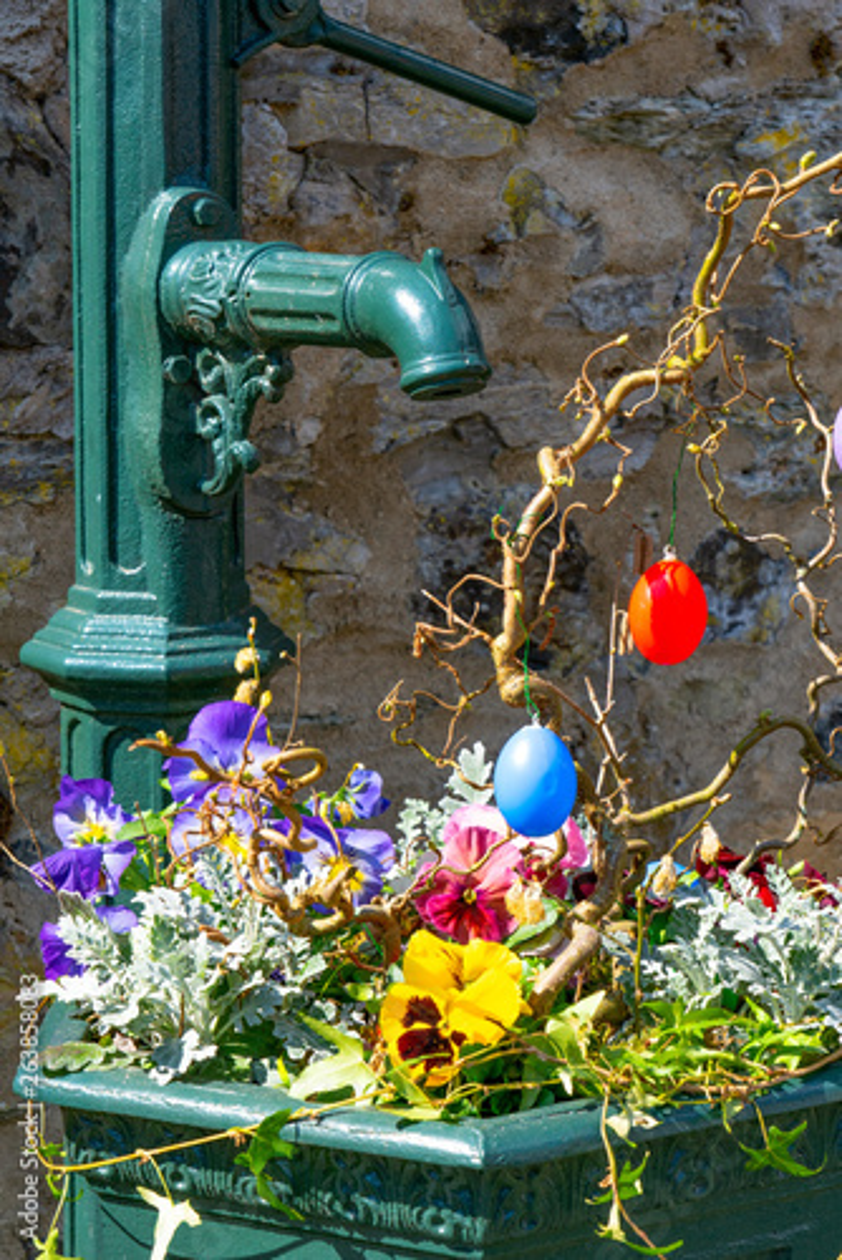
What does the blue plastic egg at column 535, row 782 measure across (metres)?
0.04 metres

Quick check: the red plastic egg at column 666, row 613 wider than 0.02 metres? (Y/N)
Y

What's the z-distance of the silver dusty miller foliage at column 187, row 971 from the camera (metres)?
1.24 metres

